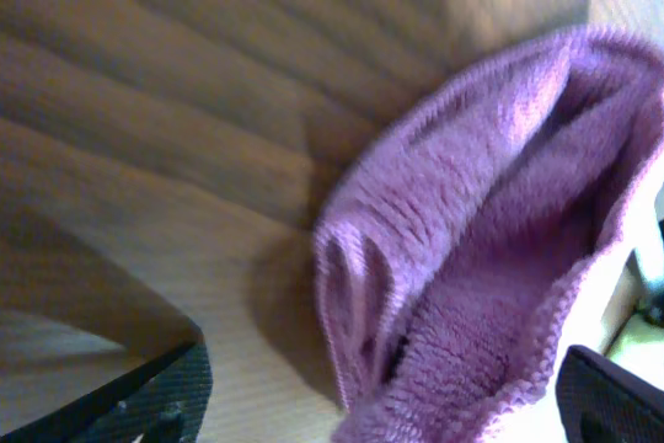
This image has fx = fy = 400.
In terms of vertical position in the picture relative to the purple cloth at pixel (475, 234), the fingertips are further down.
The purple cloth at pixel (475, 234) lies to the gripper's right.
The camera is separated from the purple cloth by 12.3 cm.
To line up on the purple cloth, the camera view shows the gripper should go up.
